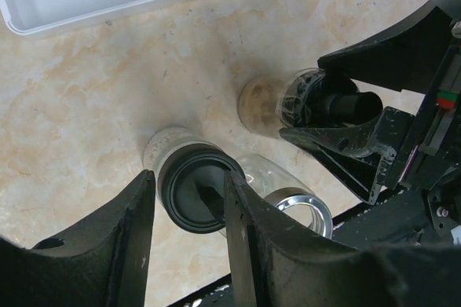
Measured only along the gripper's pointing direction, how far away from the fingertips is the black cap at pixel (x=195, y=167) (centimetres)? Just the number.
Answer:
5.1
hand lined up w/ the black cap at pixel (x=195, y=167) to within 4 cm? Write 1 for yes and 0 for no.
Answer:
0
